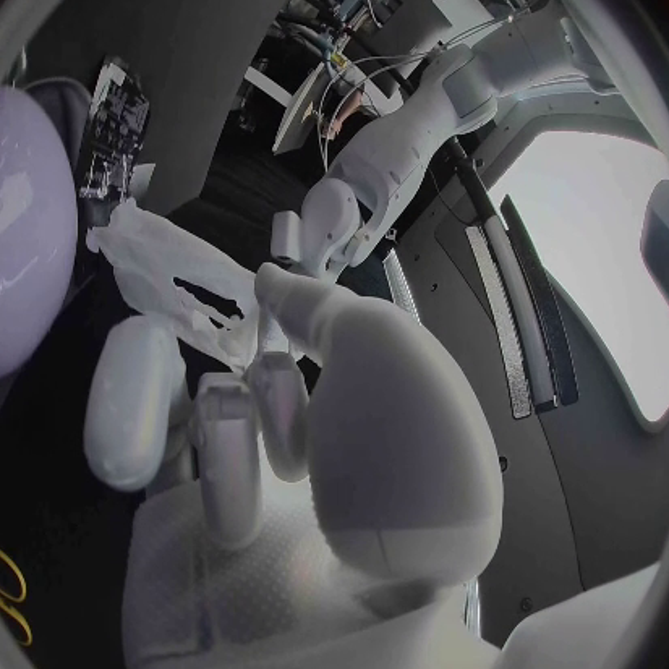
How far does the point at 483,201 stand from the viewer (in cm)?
43.4

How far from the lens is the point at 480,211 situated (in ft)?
1.446

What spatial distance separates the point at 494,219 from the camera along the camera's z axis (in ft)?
1.364

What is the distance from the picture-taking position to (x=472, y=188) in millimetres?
454
